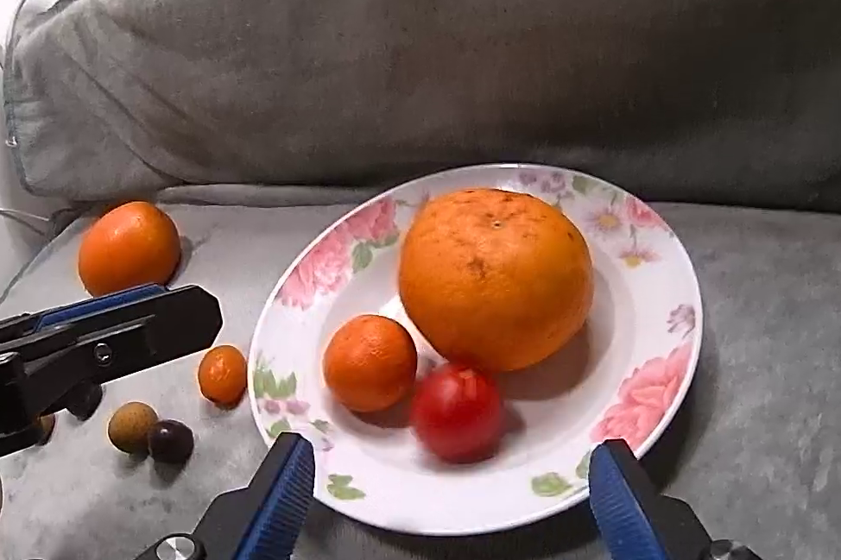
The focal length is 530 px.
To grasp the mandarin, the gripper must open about 3.6 cm.
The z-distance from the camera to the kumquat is 22.8 cm.
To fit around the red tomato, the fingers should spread 3.4 cm.
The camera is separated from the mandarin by 19.0 cm.
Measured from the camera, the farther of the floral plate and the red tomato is the floral plate.
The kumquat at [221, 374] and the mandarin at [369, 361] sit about 8.6 cm from each other.
